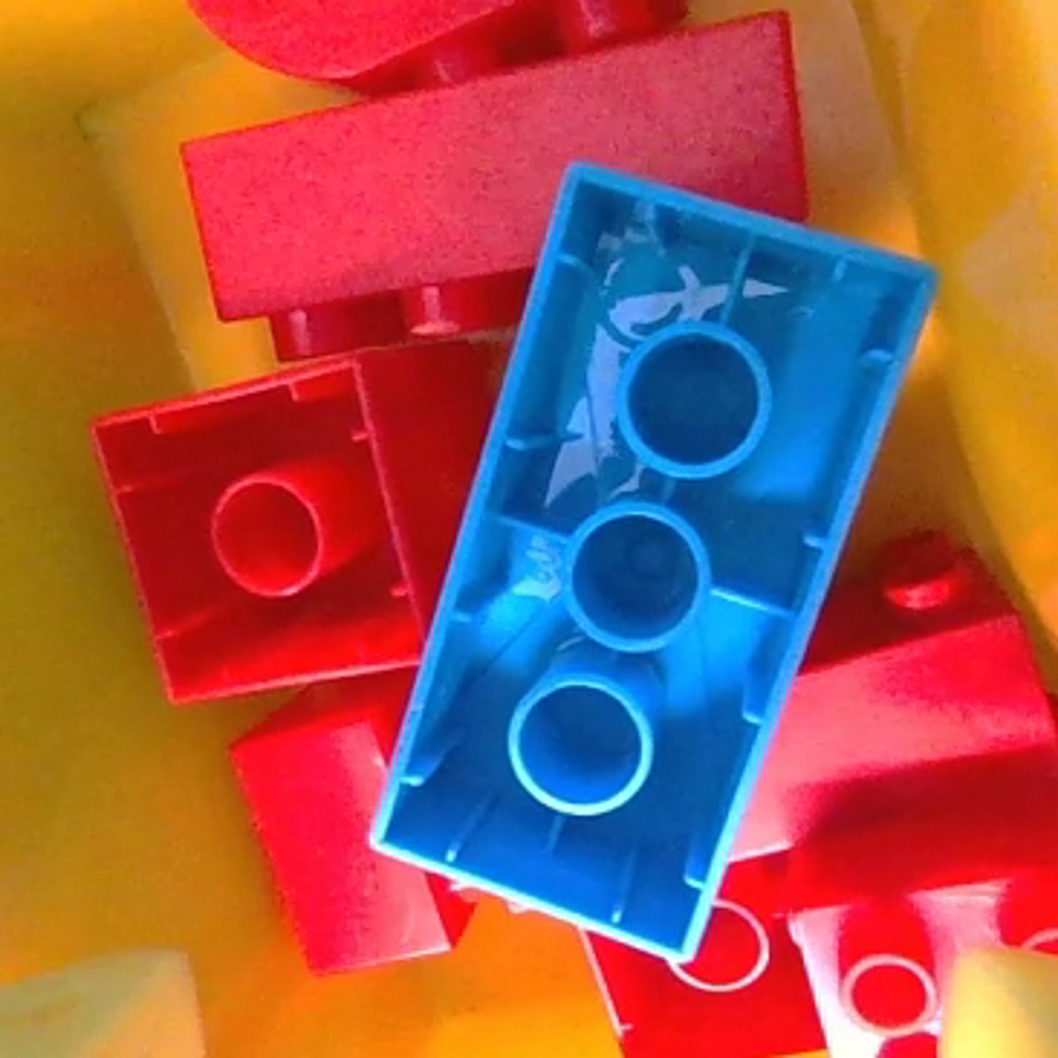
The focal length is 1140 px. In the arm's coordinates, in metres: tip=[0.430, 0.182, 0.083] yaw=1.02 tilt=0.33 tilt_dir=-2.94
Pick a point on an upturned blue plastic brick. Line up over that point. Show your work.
Upturned blue plastic brick: pixel (654, 559)
Where the gripper would land: (589, 955)
Offset right in the image ~ 0.004 m
Offset up in the image ~ 0.034 m
Image right, in the arm's axes = (cos(yaw), sin(yaw)) = (cos(1.02), sin(1.02)) = (0.523, 0.852)
Image up, in the arm's axes = (-sin(yaw), cos(yaw)) = (-0.852, 0.523)
Move = offset right * image right + offset up * image up = 0.004 * (0.523, 0.852) + 0.034 * (-0.852, 0.523) = (-0.027, 0.021) m
New position = tip + move = (0.430, 0.182) + (-0.027, 0.021) = (0.403, 0.203) m
Distance to move = sqrt((-0.027)**2 + 0.021**2) = 0.034 m
Lined up already (within 0.02 m)? 0.034 >= 0.02, so no
